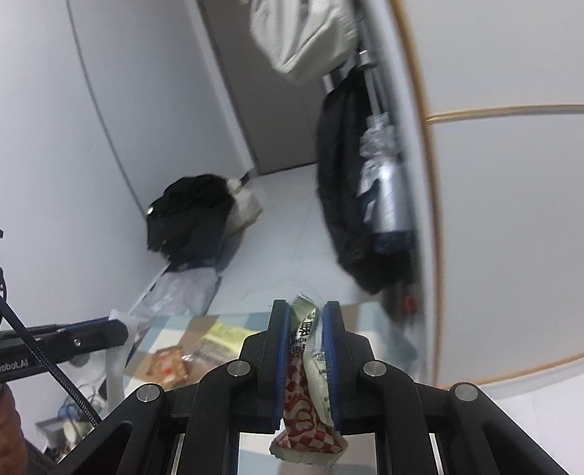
From the look of it, point (555, 170) is 25.5 cm from the camera.
Weighing point (276, 191) against point (160, 200) for camera distance, the nearer is point (160, 200).
From the lens, point (457, 254) is about 35.6 cm away.
The direct distance between point (238, 168) and point (393, 314) works out to 211.5 cm.
From point (457, 254) to point (160, 200) it is 145.8 cm.
The camera sees point (238, 168) at a depth of 265.9 cm.
The camera is separated from point (393, 314) by 92.5 cm.
Looking through the camera, point (94, 164) is about 120.0 cm away.
